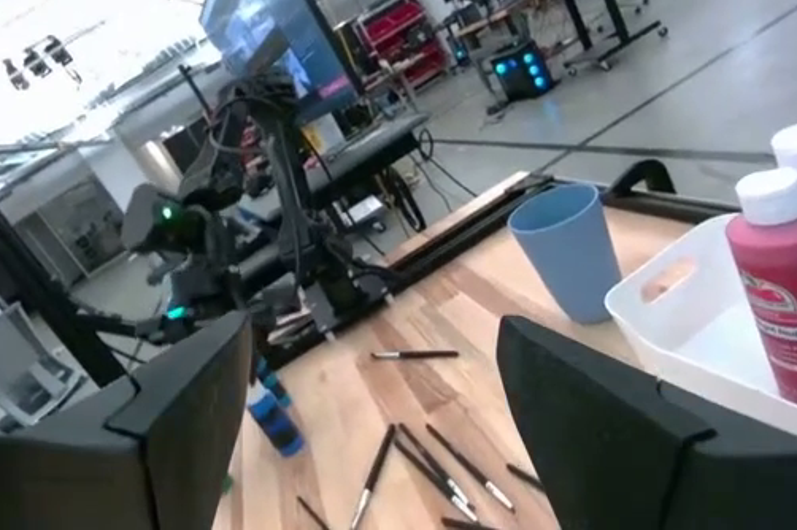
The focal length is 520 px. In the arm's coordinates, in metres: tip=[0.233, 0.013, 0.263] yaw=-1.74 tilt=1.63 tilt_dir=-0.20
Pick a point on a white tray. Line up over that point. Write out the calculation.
White tray: pixel (688, 330)
Where the gripper would land: below the image
Offset right in the image ≈ 0.178 m
Offset up in the image ≈ 0.293 m
Image right, in the arm's axes = (cos(yaw), sin(yaw)) = (cos(-1.74), sin(-1.74)) = (-0.168, -0.986)
Image up, in the arm's axes = (-sin(yaw), cos(yaw)) = (0.986, -0.168)
Move = offset right × image right + offset up × image up = 0.178 × (-0.168, -0.986) + 0.293 × (0.986, -0.168) = (0.259, -0.225) m
New position = tip + move = (0.233, 0.013) + (0.259, -0.225) = (0.492, -0.212) m
Length of the move = √(0.259² + (-0.225)²) = 0.343 m
Lined up already (within 0.02 m)? 0.343 ≥ 0.02, so no
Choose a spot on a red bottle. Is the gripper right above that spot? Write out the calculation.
Red bottle: pixel (783, 221)
Where the gripper would land: below the image
Offset right in the image ≈ 0.195 m
Offset up in the image ≈ 0.174 m
Image right, in the arm's axes = (cos(yaw), sin(yaw)) = (cos(-1.74), sin(-1.74)) = (-0.168, -0.986)
Image up, in the arm's axes = (-sin(yaw), cos(yaw)) = (0.986, -0.168)
Move = offset right × image right + offset up × image up = 0.195 × (-0.168, -0.986) + 0.174 × (0.986, -0.168) = (0.139, -0.222) m
New position = tip + move = (0.233, 0.013) + (0.139, -0.222) = (0.372, -0.209) m
Length of the move = √(0.139² + (-0.222)²) = 0.262 m
Lined up (within 0.02 m)? 0.262 ≥ 0.02, so no
